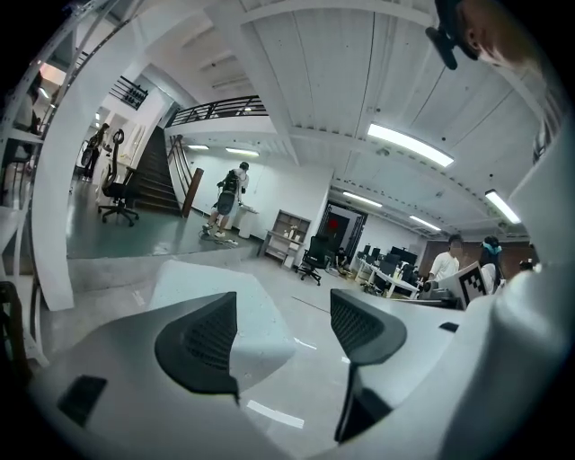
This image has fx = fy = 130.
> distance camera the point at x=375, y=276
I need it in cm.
It's roughly 333.1 cm from the lens.
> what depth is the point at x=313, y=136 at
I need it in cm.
Estimated at 225.3 cm.
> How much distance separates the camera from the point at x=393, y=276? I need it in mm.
Its depth is about 2188 mm.
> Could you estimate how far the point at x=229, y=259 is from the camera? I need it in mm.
Maybe 2282 mm.
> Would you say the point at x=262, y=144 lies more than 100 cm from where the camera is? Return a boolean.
true
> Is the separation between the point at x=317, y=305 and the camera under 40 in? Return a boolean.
false
